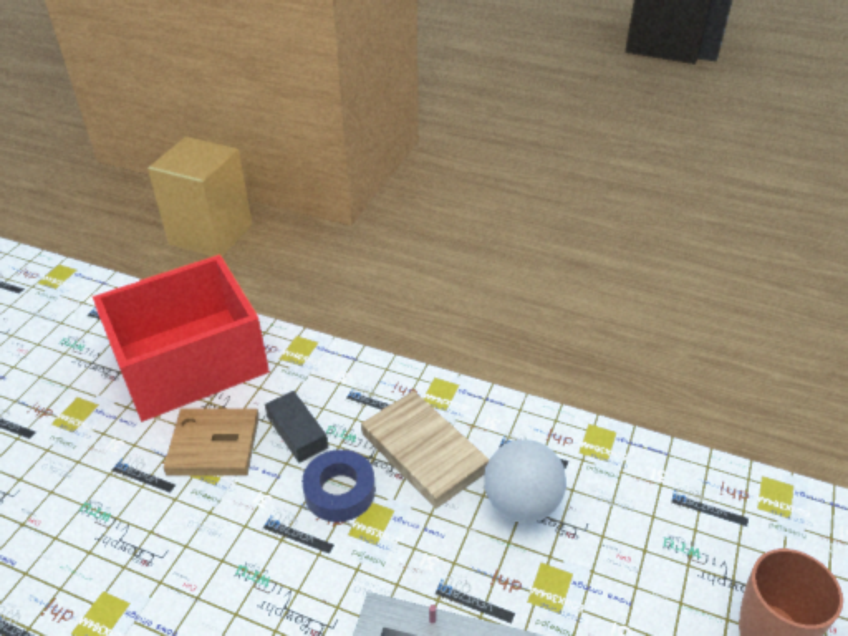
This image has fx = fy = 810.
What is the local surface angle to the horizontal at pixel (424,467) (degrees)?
Approximately 0 deg.
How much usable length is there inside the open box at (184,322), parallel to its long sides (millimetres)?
Approximately 114mm.
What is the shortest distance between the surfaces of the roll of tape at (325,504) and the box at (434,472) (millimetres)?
Approximately 21mm.
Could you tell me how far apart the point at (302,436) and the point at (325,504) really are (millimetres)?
Approximately 74mm.
